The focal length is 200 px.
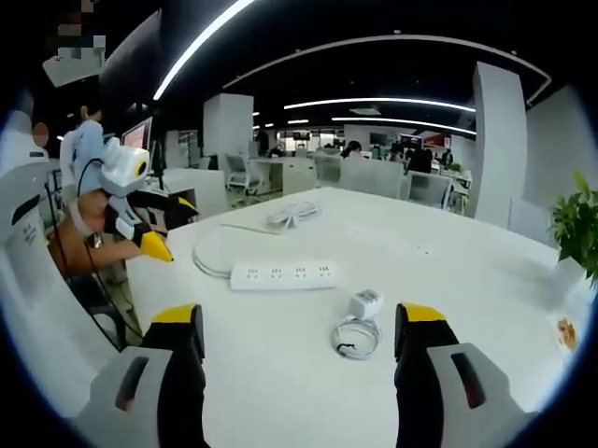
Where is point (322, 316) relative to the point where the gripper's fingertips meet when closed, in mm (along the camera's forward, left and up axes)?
(156, -26, -91)

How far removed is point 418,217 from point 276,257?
622mm

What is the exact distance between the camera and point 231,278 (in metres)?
0.34

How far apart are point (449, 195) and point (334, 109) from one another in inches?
169.27

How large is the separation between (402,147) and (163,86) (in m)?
5.62

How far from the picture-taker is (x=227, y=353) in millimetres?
212

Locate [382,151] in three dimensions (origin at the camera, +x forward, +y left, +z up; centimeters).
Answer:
(430.9, -203.8, 176.4)

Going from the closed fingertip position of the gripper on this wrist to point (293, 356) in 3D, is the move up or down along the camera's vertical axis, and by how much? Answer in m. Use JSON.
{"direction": "down", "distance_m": 0.118}

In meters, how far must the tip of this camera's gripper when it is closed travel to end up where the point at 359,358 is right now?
0.16

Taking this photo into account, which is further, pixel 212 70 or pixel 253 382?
pixel 212 70

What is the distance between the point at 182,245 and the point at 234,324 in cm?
34.4

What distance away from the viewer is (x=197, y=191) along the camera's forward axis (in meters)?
1.98

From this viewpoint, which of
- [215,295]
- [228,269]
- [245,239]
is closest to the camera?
[215,295]

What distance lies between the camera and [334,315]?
287mm

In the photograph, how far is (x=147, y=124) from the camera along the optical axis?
0.52 meters

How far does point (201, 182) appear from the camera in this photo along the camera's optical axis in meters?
1.99

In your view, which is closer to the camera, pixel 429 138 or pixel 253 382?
pixel 253 382

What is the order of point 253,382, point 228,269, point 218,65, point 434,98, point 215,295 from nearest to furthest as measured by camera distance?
1. point 253,382
2. point 215,295
3. point 228,269
4. point 218,65
5. point 434,98

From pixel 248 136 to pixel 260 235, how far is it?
15.126 ft

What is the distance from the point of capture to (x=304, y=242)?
527mm

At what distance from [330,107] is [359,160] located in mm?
4292

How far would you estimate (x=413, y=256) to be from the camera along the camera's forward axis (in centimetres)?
44.3

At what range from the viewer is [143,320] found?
23.0 centimetres

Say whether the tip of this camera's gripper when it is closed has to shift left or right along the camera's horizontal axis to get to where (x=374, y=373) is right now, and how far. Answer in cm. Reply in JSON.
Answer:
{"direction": "right", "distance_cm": 8.2}

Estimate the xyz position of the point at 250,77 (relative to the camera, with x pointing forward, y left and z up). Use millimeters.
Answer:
(3370, 1065, 3230)

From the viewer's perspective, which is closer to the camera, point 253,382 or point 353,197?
point 253,382

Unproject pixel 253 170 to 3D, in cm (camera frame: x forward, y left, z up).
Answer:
(340.7, 82.1, 96.1)
